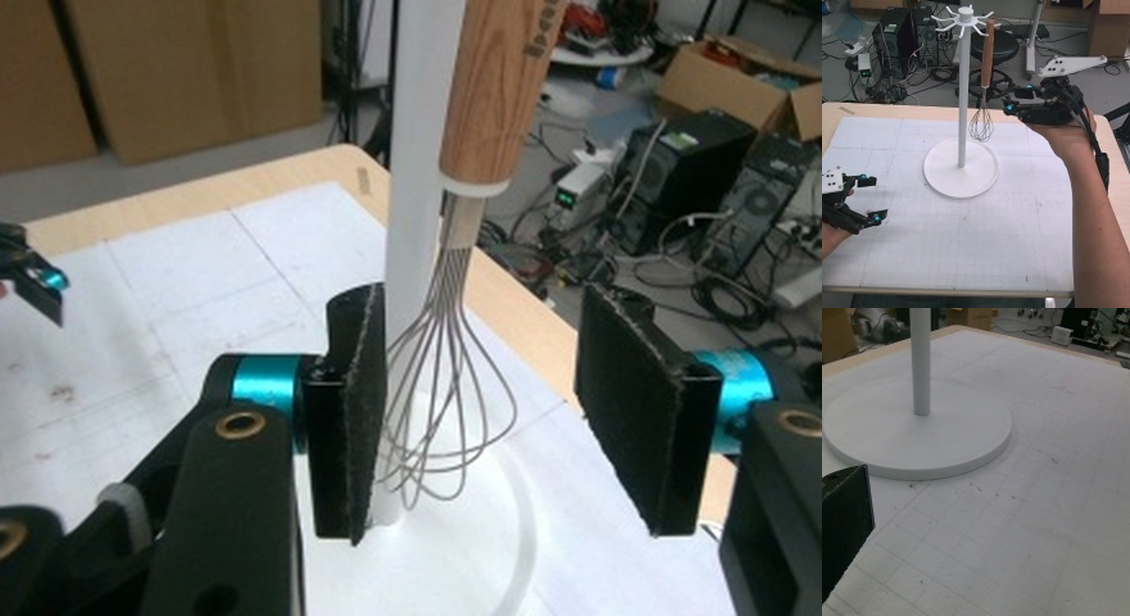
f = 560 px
I'm wondering how far the surface at column 671, row 225 is from the surface at column 576, row 106. Answer in meters.
around 1.2 m
I want to know how far the surface at column 80, row 309 is from the camera. Answer in meters.
around 0.5 m
Which is closer to where the photo was taken from, the surface at column 787, row 30 or the surface at column 22, row 36?
the surface at column 22, row 36
I need to know: is the surface at column 576, row 106 over 2 m from the camera?
yep
How much distance separates the camera from the surface at column 571, row 131 in meters?
around 2.5 m
How far is the surface at column 671, row 225 from me, looking through this camera in meters?
around 1.7 m
Could you tell me how far apart the surface at column 22, row 36 and the surface at column 787, row 30 really are in meters?
around 3.3 m
